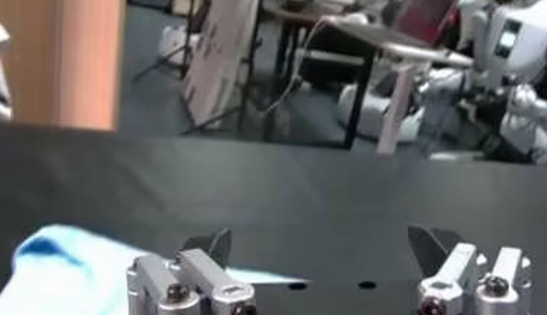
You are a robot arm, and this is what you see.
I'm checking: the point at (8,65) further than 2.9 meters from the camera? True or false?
False
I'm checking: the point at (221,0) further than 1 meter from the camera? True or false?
True
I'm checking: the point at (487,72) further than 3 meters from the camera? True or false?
False
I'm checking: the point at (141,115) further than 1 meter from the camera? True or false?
True
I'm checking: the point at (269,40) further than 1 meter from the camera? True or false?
True
